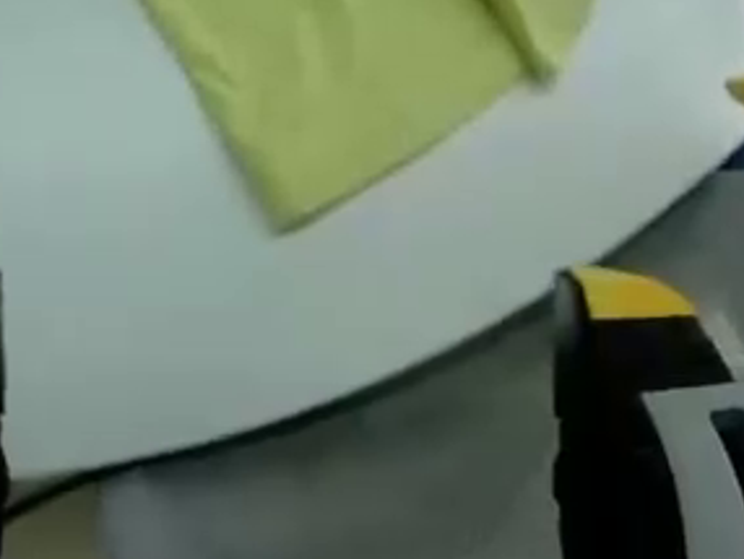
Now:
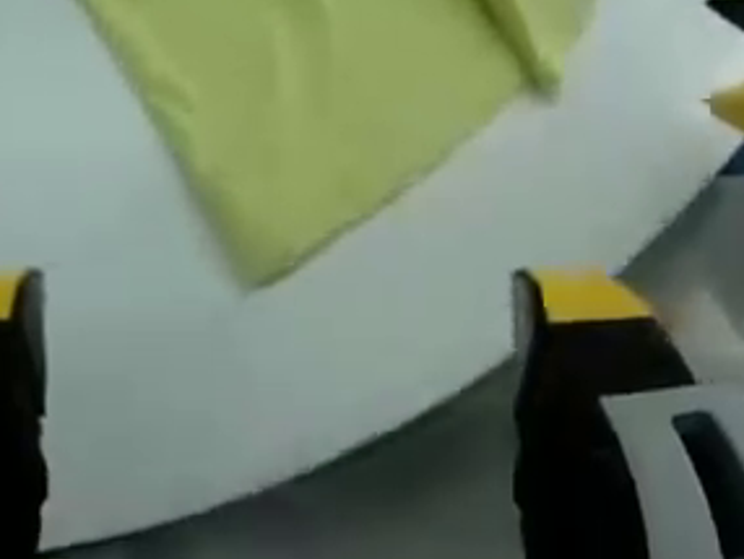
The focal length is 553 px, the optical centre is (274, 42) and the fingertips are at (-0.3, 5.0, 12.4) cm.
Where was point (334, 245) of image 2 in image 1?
[351, 201]
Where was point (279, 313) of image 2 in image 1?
[301, 258]
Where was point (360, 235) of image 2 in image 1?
[373, 195]
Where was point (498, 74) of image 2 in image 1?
[498, 63]
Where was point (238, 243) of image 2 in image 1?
[266, 196]
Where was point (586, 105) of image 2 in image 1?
[583, 94]
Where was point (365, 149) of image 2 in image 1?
[379, 124]
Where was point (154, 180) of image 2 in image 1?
[194, 144]
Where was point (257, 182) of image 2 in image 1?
[285, 147]
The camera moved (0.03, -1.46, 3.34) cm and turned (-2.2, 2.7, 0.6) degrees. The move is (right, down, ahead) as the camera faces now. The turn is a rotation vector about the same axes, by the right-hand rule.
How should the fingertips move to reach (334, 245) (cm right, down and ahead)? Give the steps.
Same point in image 1: (351, 201)
Lens distortion: small
Without the rotation = (351, 201) rotated by (2.2, -2.7, -0.6) degrees = (325, 177)
Parallax in y = 177 - 245 = -68 px
Pixels from centre = 177 - 42 = 135 px
Depth = (focal length · move down - pixels from centre · move ahead) / parallax = (553 · (-1.46) - 135 · 3.34) / (-68) = (-807.38 - 450.9) / (-68) = -1258.28 / (-68) = 18.5 cm
Right of the camera ≈ 2.1 cm
Down from the camera ≈ 7.2 cm
Offset = (right, down, depth) - fingertips = (2.1, 7.2, 18.5) - (-0.3, 5.0, 12.4) = (2.4, 2.2, 6.1) cm
Would closing now pinch that exact spot? no
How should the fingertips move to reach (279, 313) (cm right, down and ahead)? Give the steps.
Same point in image 1: (301, 258)
Lens distortion: too large to triangulate
Depth ≈ 16.1 cm
Right of the camera ≈ 0.2 cm
Down from the camera ≈ 8.6 cm
Offset = (right, down, depth) - fingertips = (0.2, 8.6, 16.1) - (-0.3, 5.0, 12.4) = (0.5, 3.6, 3.7) cm
Would closing now pinch that exact spot? no
